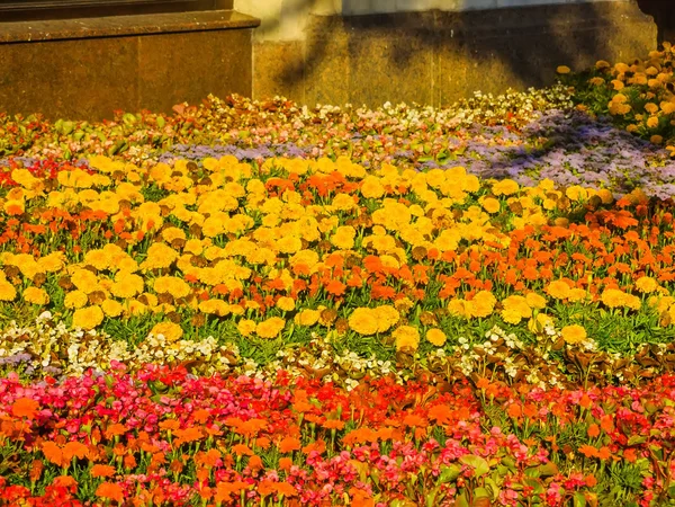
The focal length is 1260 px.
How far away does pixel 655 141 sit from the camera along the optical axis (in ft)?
32.4

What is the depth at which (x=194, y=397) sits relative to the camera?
488 centimetres

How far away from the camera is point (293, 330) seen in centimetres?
575

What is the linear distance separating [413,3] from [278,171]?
122 inches

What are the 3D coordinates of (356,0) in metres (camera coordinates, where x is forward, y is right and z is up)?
(10.38, 0.15, 2.07)

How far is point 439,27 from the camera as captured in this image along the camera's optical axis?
1075 centimetres

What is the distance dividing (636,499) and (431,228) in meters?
2.82

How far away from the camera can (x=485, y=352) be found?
18.5 ft

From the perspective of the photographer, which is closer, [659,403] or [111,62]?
[659,403]

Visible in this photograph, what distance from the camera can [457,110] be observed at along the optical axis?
10.8 meters

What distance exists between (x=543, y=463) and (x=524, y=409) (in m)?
0.42

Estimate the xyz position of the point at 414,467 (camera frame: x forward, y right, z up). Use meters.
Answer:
(4.36, 0.27, -0.73)

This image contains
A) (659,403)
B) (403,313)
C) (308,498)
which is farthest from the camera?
(403,313)

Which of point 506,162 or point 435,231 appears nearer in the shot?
point 435,231

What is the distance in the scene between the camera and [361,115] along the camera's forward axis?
33.7 feet

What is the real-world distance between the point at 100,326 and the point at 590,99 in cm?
659

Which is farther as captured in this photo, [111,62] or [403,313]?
[111,62]

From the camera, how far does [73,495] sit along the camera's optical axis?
4262mm

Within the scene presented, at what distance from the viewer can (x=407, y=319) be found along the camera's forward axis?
6.01m

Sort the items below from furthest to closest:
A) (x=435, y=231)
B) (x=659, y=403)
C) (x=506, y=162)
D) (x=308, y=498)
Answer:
(x=506, y=162)
(x=435, y=231)
(x=659, y=403)
(x=308, y=498)

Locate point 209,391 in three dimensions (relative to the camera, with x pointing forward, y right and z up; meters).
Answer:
(4.88, -0.49, -0.53)

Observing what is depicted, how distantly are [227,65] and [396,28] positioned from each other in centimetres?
144

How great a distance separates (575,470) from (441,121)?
605 centimetres
